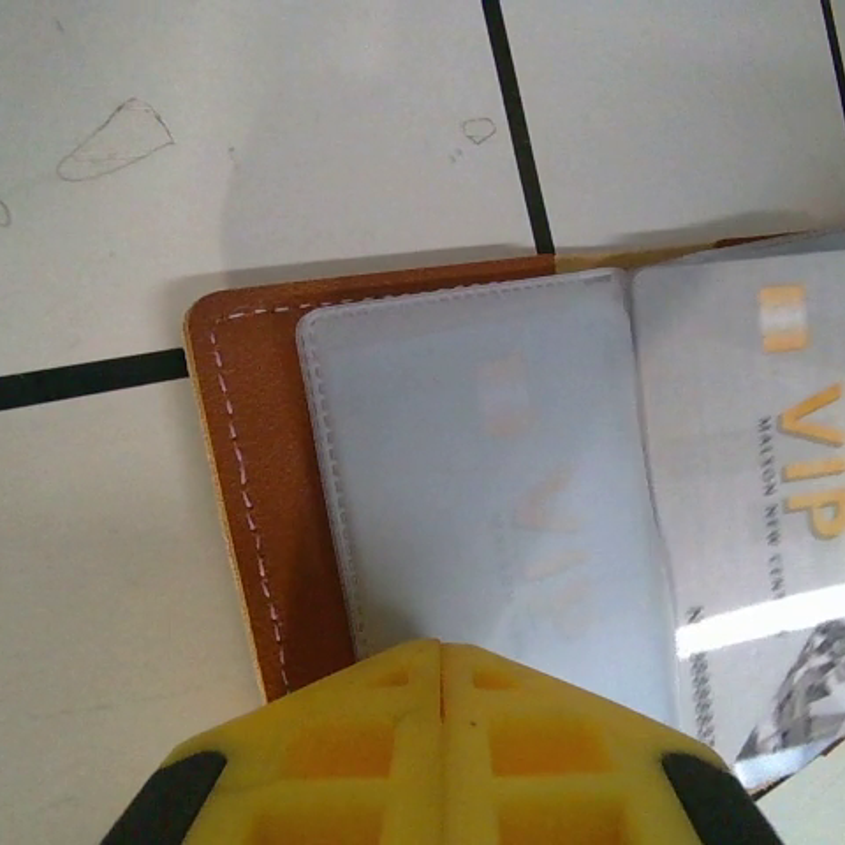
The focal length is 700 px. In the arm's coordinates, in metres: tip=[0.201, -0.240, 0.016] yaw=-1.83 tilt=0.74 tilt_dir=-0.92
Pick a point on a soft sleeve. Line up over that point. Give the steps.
Soft sleeve: pixel (479, 474)
Spot straight below the gripper: (400, 665)
Gap right in the picture ≈ 0.008 m
Gap up in the picture ≈ 0.028 m
Picture right, in the arm's axes = (cos(yaw), sin(yaw)) = (cos(-1.83), sin(-1.83)) = (-0.256, -0.967)
Picture up, in the arm's axes = (-sin(yaw), cos(yaw)) = (0.967, -0.256)
Move = gap right × picture right + gap up × picture up = 0.008 × (-0.256, -0.967) + 0.028 × (0.967, -0.256) = (0.025, -0.015) m
New position = tip + move = (0.201, -0.240) + (0.025, -0.015) = (0.226, -0.255) m
Distance to move = √(0.025² + (-0.015)²) = 0.029 m
Already lined up (within 0.02 m)? 0.029 ≥ 0.02, so no
